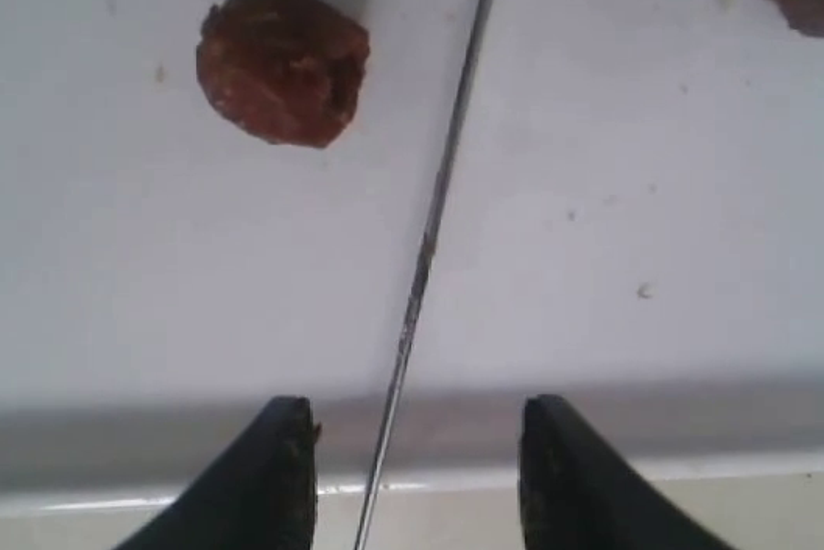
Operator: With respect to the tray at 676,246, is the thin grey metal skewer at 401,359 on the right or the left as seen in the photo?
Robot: left
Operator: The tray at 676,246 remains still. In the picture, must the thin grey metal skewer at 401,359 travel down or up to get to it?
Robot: up
